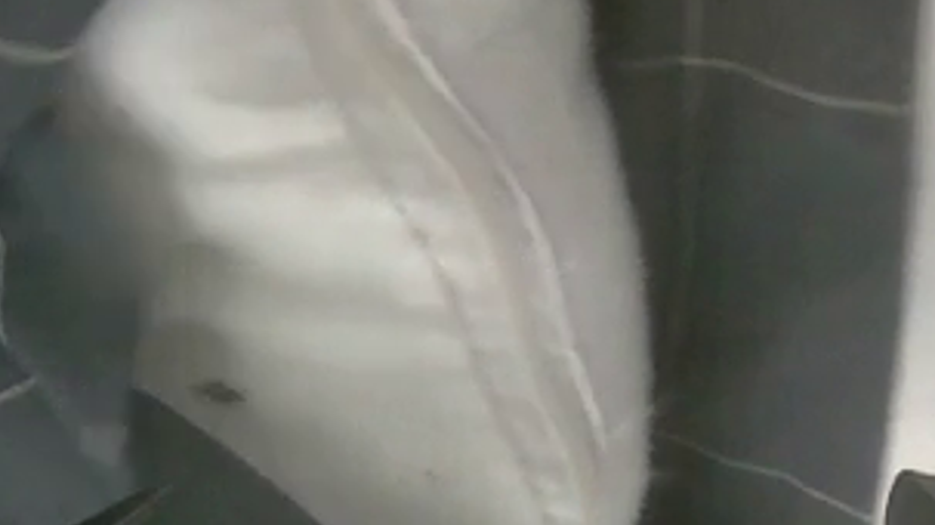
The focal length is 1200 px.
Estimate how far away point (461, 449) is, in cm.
18.8
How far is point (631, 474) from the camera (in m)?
0.217
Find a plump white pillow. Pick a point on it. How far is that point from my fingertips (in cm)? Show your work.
Where the fingertips would meet: at (556, 492), depth ~ 14.9 cm
Plump white pillow: at (340, 217), depth ~ 16.8 cm
Ahead = object depth - fingertip depth = 16.8 - 14.9 = 1.9 cm
Right of the fingertips ~ -3.0 cm
Down from the fingertips ~ -3.6 cm
Distance = sqrt(ahead**2 + right**2 + down**2) = sqrt(1.9**2 + (-3.0)**2 + (-3.6)**2) = 5.1 cm
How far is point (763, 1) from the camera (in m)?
0.217
